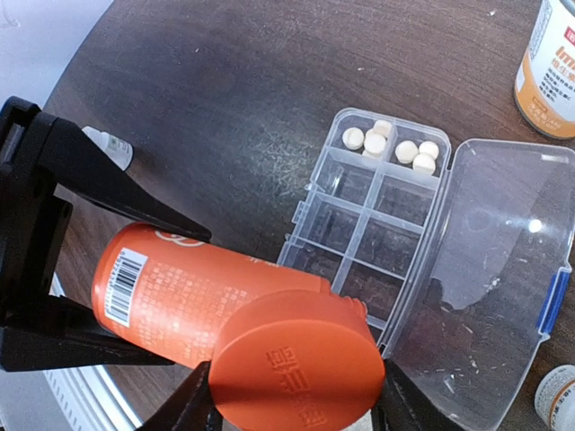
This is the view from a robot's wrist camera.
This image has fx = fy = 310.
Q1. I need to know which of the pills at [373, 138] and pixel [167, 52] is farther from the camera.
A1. Pixel [167, 52] is further.

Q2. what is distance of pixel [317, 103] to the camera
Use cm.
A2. Around 18.8 centimeters.

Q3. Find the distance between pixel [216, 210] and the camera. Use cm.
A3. I'd estimate 20.0 centimeters.

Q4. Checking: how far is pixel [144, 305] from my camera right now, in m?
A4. 0.093 meters from the camera.

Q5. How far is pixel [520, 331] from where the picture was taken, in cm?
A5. Pixel [520, 331] sits about 11.7 centimeters away.

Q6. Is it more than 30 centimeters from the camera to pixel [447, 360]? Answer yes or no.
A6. no

